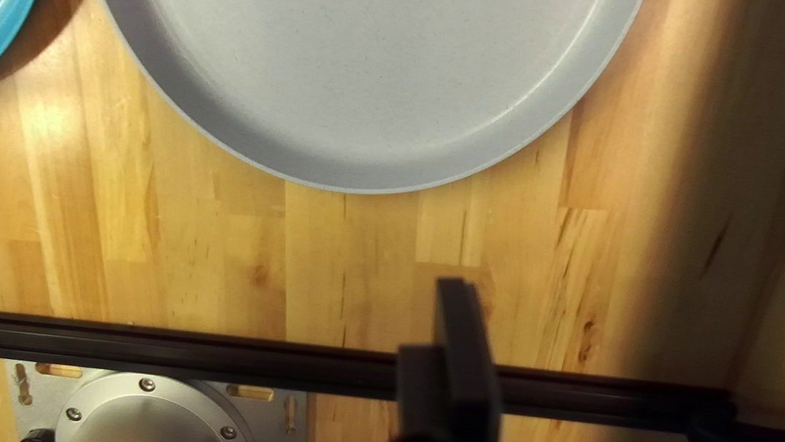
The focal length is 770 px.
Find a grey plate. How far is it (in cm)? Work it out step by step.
Position in the image: (372, 55)
Opposite edges: (139, 62), (607, 62)
Apparent size = 607 - 139 = 468 px
Real size ≈ 21.4 cm
Depth = focal length · real size / apparent size = 770 · 21.4 / 468 = 35.2 cm
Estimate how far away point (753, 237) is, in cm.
38.9
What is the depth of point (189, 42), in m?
0.37
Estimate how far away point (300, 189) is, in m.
0.41
